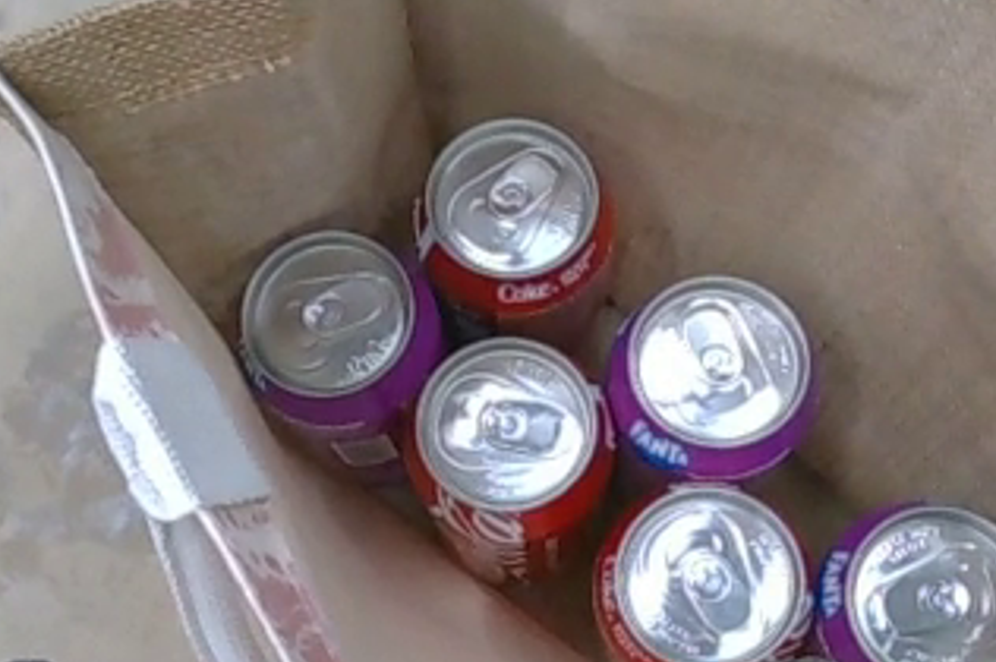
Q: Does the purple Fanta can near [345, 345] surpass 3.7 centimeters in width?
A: Yes.
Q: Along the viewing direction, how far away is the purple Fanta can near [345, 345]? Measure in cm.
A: 37.8 centimeters.
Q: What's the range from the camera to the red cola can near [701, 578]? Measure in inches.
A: 13.9 inches.
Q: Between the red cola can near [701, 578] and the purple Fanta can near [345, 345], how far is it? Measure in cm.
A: 12.9 centimeters.
